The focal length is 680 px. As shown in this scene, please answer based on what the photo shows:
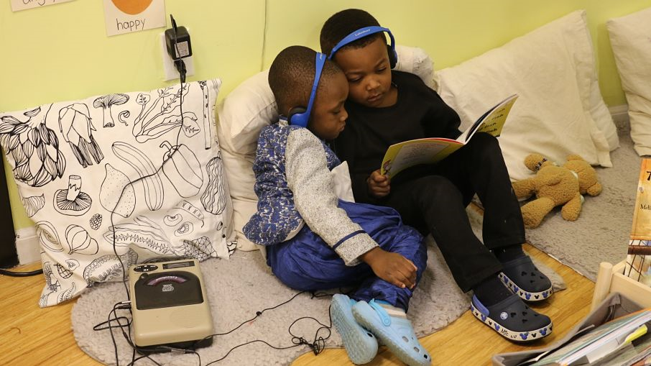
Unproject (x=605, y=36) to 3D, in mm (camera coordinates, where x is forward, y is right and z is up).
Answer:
(2383, 978, 512)

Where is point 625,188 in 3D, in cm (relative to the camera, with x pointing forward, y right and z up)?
(205, 90, -2)

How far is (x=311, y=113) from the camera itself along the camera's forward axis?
1540mm

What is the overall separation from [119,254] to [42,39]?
514 millimetres

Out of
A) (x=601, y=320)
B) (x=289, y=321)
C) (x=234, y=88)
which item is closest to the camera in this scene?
(x=601, y=320)

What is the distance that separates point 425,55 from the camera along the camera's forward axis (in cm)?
185

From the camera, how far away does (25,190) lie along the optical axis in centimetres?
155

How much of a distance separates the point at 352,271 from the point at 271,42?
0.66 meters

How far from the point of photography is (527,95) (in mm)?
2109

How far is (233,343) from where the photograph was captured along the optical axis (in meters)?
1.44

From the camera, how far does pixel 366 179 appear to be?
5.49ft

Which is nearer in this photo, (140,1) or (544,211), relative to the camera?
(140,1)

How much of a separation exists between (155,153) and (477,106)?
0.96m

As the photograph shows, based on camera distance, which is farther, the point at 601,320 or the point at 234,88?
the point at 234,88

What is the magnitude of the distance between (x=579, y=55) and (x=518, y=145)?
0.38 metres

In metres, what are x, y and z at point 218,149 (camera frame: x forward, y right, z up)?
(1.73, -0.27, 0.09)

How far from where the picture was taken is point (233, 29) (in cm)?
173

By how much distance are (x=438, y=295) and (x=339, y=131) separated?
1.47ft

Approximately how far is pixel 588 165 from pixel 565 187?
0.19 meters

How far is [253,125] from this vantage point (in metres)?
1.64

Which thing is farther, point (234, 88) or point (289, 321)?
point (234, 88)

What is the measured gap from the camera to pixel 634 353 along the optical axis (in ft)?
3.63

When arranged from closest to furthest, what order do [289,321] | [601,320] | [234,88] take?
[601,320] < [289,321] < [234,88]
